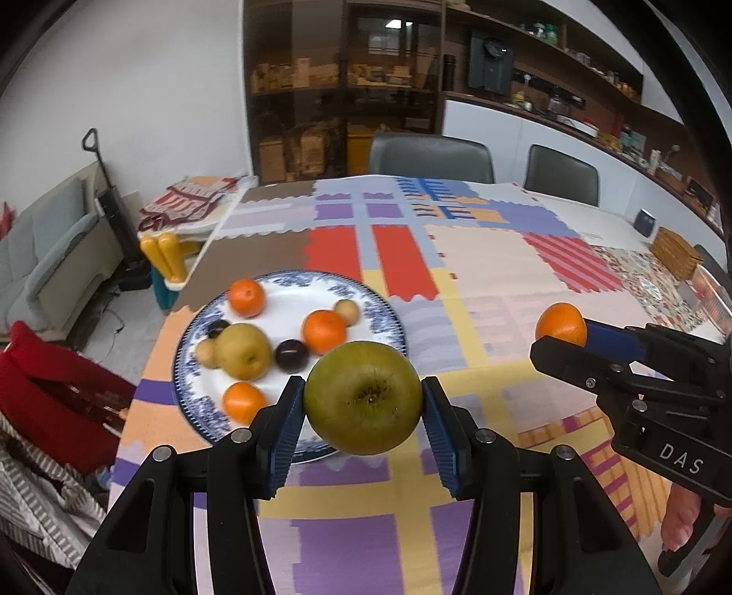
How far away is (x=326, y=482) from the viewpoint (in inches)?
6.81

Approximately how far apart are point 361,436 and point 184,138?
1771mm

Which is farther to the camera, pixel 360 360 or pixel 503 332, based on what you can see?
pixel 503 332

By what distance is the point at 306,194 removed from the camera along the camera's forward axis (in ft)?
1.77

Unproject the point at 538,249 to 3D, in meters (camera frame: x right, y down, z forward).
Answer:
(0.307, -0.109, 0.415)

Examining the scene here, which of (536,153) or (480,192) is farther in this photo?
(536,153)

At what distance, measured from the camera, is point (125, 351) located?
107.6 centimetres

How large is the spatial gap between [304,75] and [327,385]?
52.52 inches

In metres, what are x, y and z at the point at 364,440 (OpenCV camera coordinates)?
(0.001, 0.050, 0.102)

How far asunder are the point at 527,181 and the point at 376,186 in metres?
0.63

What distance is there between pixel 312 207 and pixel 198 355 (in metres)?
0.36

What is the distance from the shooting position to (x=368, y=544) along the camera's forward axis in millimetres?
140

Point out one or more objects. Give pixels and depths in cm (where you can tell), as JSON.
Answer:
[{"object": "yellow pear", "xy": [243, 350], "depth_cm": 20.4}, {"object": "wicker basket", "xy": [677, 250]}, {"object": "blue-and-white plate", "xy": [375, 302], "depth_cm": 28.7}, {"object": "dark plum", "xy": [292, 355], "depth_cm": 22.4}, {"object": "patchwork tablecloth", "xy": [503, 293], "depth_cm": 32.4}, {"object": "green apple", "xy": [364, 397], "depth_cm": 10.1}]

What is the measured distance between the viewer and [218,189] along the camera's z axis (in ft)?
3.84

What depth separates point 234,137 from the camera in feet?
3.97

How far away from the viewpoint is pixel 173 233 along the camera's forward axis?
962 mm

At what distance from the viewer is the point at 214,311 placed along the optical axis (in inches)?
10.83

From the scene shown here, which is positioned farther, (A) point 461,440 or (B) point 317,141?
(B) point 317,141
